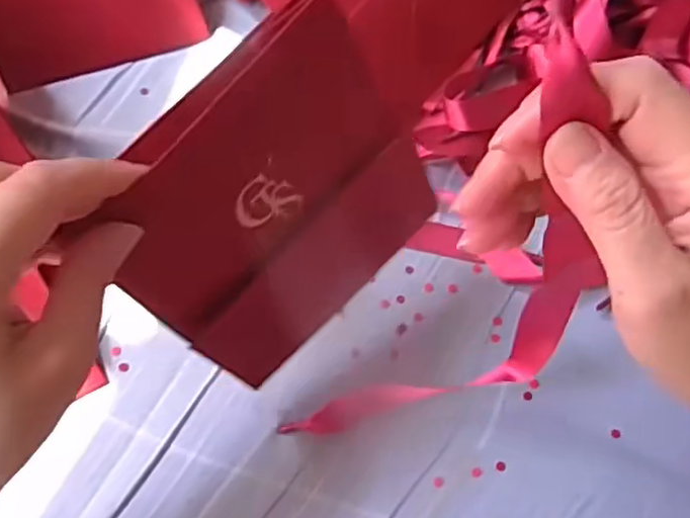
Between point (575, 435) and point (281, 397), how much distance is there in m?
0.161

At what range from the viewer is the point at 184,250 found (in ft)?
0.878

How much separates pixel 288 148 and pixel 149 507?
0.202 m

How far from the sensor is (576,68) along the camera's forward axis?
17.6 cm

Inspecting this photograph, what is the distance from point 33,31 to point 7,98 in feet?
0.158

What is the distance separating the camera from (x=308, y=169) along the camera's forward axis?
11.35 inches

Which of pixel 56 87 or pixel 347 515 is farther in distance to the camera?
pixel 56 87

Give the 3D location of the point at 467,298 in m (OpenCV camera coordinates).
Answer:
(0.072, 0.025, 0.374)

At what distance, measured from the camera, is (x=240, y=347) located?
313 mm

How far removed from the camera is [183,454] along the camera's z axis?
34.8 centimetres

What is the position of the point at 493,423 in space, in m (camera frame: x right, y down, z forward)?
(0.081, 0.090, 0.340)

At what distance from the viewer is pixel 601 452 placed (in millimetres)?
330

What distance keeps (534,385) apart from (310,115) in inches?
7.41

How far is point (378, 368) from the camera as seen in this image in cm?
36.2

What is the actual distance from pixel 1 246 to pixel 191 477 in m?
0.184

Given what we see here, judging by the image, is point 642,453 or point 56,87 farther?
point 56,87

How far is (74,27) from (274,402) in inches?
11.38

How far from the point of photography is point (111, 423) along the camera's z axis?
0.356m

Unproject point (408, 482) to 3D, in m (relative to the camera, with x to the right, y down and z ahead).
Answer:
(0.034, 0.118, 0.329)

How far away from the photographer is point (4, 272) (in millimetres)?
206
